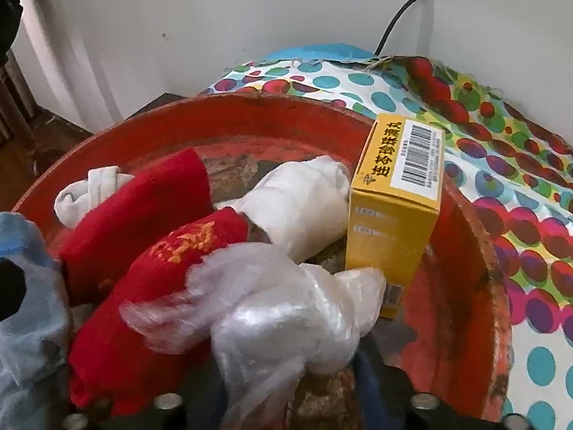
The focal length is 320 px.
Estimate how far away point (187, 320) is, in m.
0.104
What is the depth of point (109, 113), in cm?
92.1
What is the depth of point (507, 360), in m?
0.110
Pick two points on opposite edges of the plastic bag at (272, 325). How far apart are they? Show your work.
Real size: about 4.9 cm
Edge pixels: (219, 250), (305, 370)
Apparent size = sqrt((305 - 219)^2 + (370 - 250)^2) = 148 px
